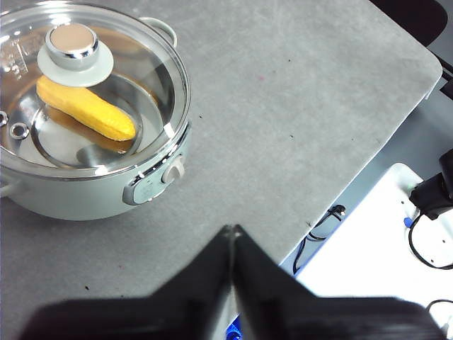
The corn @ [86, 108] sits 0.39 metres from the camera.
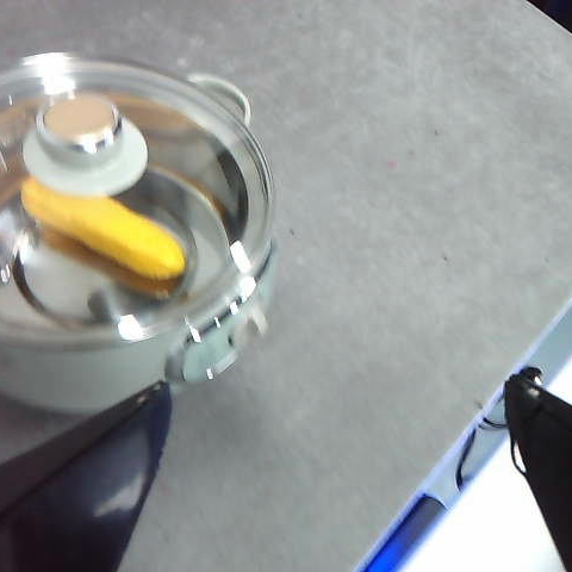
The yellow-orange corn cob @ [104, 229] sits 0.41 metres from the camera.
